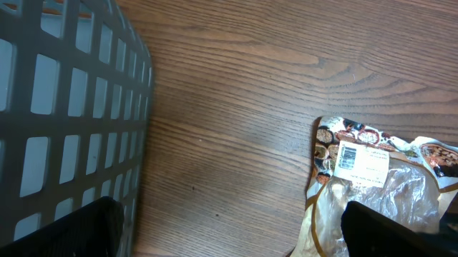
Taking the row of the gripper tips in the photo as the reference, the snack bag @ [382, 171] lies above it.
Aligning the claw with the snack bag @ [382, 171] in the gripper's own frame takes 16.1 cm to the right and 7.4 cm down.
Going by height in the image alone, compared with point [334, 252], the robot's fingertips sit higher.
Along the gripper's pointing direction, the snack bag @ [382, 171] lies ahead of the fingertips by 12.8 cm.
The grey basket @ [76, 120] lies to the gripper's left.
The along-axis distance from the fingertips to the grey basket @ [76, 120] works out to 5.2 cm.
